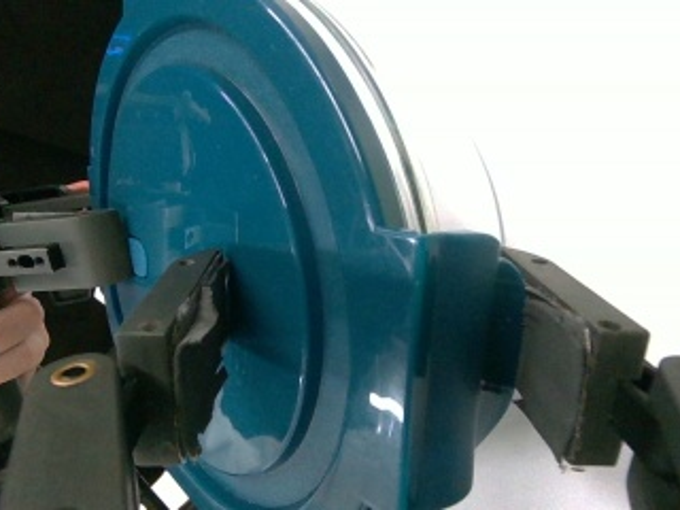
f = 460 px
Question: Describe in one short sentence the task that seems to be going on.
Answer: A gripper seems to be handling the latch on the lid of a container.

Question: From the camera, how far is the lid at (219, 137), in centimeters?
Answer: 9.3 cm

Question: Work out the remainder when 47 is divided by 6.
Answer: The remainder is 5.

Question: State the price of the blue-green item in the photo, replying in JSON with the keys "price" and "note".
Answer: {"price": null, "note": "The price can't be told from the photo."}

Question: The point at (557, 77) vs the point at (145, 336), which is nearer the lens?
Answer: The point at (145, 336)

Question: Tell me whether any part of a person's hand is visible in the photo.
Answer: Yes, at the left edge.

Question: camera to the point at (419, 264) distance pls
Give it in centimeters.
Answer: 6.6 cm

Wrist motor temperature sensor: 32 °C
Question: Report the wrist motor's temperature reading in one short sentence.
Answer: The wrist motor's temperature reads 32 °C.

